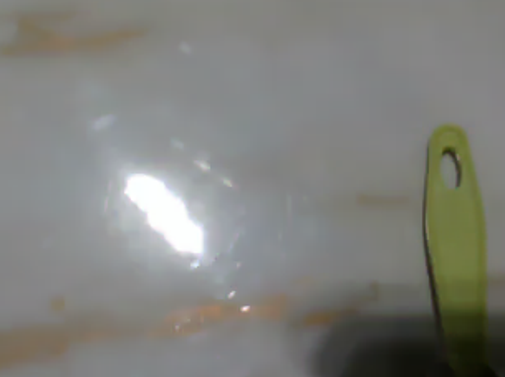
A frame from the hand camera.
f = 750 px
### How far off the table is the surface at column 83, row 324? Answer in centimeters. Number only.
0.0

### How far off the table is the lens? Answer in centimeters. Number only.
22.7

